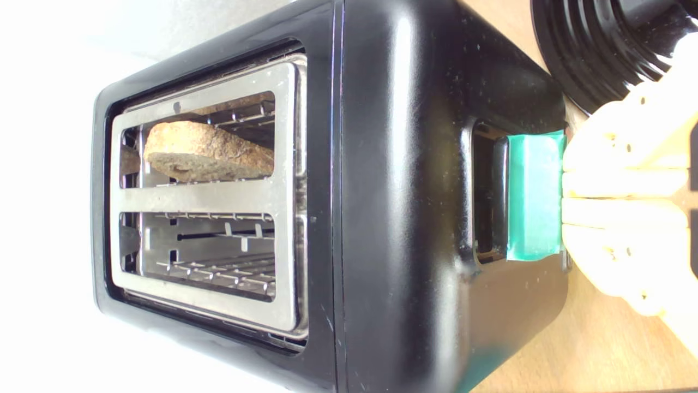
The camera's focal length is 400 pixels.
Question: Depth estimate for pixel (416, 216), please. Report lengths in mm. Digits only.
Answer: 173

